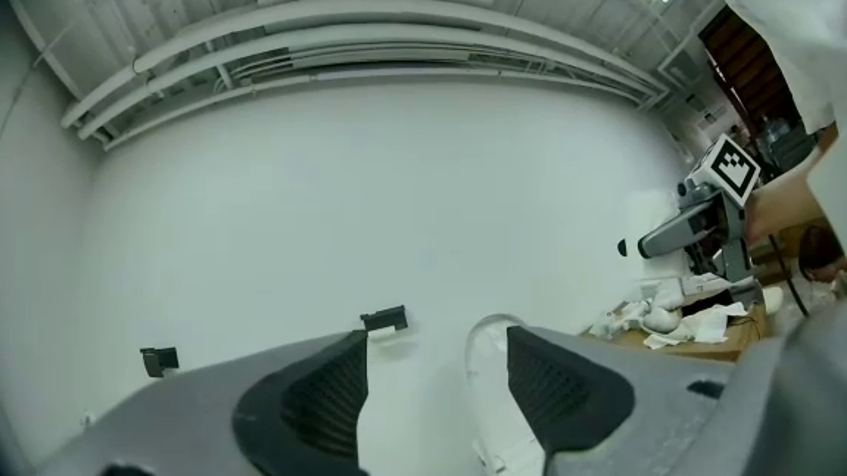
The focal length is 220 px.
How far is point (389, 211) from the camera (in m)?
1.052
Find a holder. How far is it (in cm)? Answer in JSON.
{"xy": [385, 320], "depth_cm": 86.7}
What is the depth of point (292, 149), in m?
1.069
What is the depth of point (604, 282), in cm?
115.8
